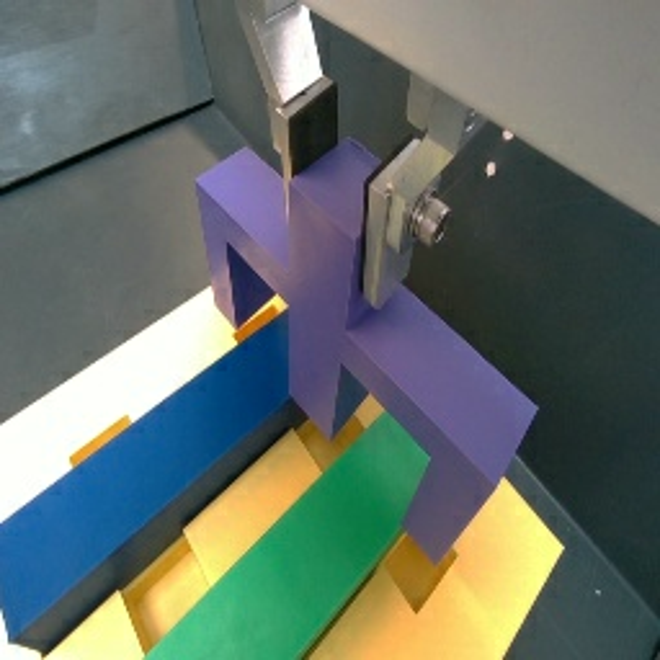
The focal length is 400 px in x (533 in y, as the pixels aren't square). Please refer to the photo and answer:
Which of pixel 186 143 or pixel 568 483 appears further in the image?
pixel 186 143

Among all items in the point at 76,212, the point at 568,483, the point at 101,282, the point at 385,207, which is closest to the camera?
the point at 385,207

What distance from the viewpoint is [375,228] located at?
11.5cm

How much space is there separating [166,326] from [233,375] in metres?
0.07

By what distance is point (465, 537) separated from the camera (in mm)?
211

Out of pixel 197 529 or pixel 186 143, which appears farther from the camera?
pixel 186 143

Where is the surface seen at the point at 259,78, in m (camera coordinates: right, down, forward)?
(-0.063, -0.186, 0.395)

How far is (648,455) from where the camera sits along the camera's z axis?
9.29 inches

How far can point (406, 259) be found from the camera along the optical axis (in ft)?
0.43

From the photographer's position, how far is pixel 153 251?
0.36m

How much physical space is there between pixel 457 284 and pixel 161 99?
1.153 feet

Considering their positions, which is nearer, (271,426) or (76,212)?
(271,426)

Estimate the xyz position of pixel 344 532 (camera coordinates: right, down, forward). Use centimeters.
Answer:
(1.0, 6.7, 17.8)

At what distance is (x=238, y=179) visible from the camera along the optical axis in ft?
0.60

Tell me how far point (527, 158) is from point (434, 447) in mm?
178

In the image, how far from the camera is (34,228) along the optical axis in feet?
1.17

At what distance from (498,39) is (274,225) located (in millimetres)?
117

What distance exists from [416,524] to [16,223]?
1.281 feet

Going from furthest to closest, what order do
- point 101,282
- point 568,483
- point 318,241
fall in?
point 101,282
point 568,483
point 318,241

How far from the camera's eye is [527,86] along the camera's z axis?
6.4 cm

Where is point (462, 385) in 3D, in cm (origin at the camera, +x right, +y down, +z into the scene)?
(4.8, 1.4, 13.8)

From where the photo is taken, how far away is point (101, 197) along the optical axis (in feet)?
1.26

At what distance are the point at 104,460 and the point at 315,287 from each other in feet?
0.39
